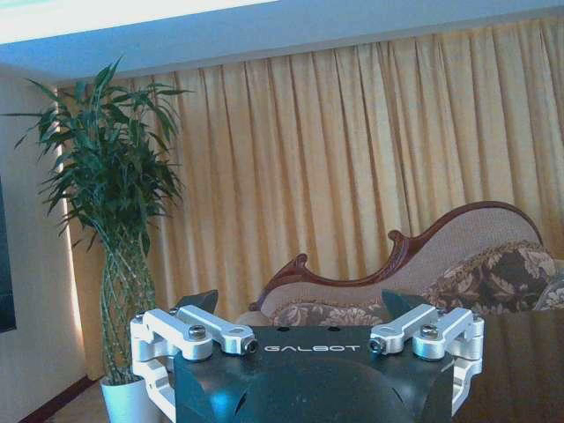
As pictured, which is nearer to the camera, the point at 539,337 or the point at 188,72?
the point at 539,337

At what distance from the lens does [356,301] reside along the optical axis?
188.9cm

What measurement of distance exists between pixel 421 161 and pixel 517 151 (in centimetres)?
68.2

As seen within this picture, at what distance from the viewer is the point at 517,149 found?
2494 millimetres

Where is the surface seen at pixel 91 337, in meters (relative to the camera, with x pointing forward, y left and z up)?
(2.647, 1.484, -0.939)

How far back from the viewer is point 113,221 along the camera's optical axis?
1927mm

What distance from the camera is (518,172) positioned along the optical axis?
8.172 ft

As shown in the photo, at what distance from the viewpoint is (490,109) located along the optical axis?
2.517m

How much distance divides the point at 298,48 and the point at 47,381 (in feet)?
9.494

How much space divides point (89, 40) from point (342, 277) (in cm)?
220.9

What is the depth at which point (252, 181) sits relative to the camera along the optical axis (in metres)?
2.608

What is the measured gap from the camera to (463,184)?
2.508 m

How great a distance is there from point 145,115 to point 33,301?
151.6cm

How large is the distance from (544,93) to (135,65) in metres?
2.922

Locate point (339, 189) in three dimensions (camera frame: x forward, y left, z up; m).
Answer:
(2.557, -0.410, 0.199)

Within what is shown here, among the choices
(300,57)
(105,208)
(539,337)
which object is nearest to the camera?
(539,337)

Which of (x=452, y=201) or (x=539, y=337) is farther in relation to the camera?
(x=452, y=201)

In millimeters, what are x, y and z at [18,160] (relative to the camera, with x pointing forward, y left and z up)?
(2279, 1764, 367)

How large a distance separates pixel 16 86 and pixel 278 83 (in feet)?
5.884

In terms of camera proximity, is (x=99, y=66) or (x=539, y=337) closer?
(x=539, y=337)

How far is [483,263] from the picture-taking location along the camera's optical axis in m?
1.713

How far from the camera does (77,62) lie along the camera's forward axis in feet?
7.332

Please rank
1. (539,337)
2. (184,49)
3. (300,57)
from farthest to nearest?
(300,57)
(184,49)
(539,337)
